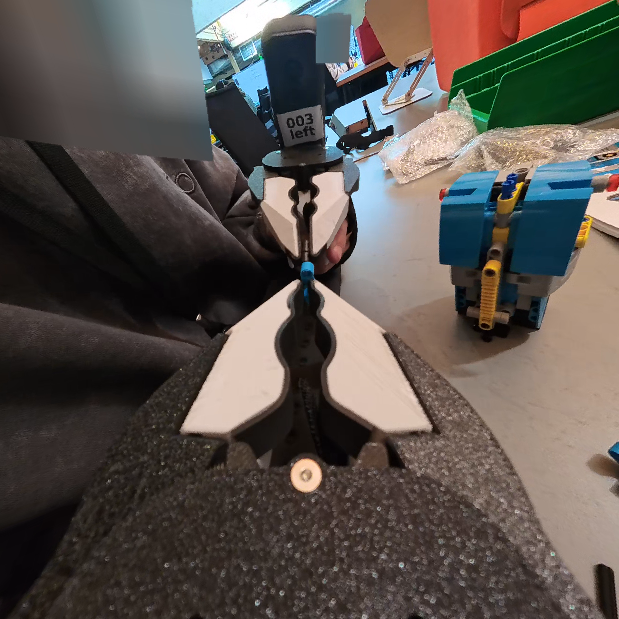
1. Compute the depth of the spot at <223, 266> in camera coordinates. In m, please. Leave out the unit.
0.288
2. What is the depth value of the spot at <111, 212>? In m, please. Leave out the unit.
0.185
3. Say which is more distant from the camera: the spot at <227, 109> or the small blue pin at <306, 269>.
spot at <227, 109>
